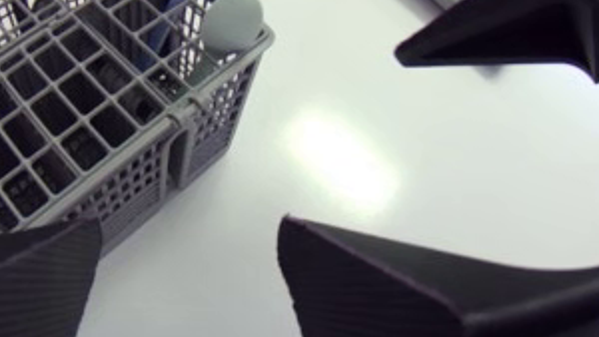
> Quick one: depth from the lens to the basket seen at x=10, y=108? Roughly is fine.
16 centimetres from the camera.
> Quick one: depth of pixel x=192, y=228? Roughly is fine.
28 centimetres from the camera.
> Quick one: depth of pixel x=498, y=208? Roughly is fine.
35 centimetres from the camera.
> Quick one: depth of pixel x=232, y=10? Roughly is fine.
17 centimetres from the camera.
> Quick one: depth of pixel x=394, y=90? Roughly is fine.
37 centimetres from the camera.
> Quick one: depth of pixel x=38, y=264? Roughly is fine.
6 centimetres from the camera.
